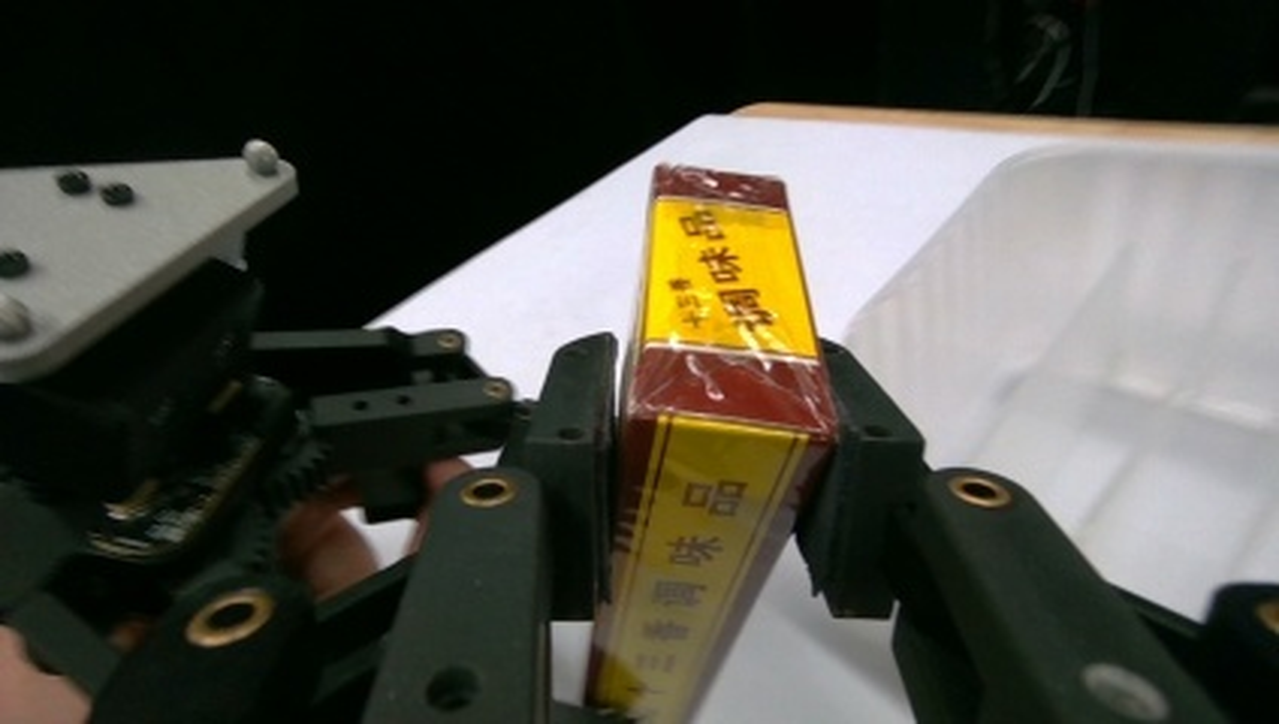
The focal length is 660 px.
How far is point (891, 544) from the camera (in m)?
0.076
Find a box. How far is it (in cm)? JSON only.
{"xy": [725, 438], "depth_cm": 7.6}
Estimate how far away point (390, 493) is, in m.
0.173
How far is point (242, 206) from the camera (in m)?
0.118
